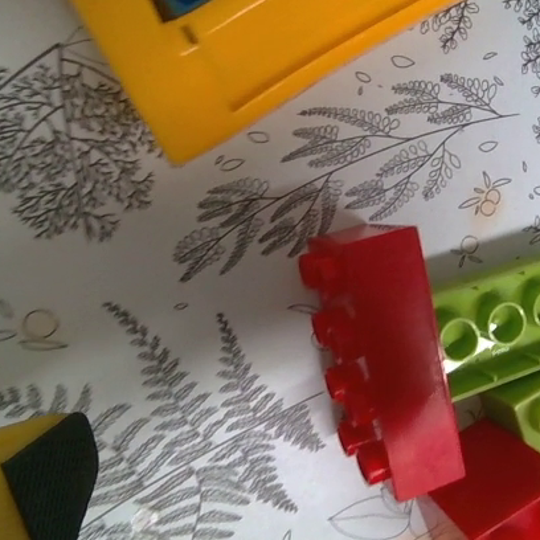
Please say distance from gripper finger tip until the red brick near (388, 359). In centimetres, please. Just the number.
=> 2.8
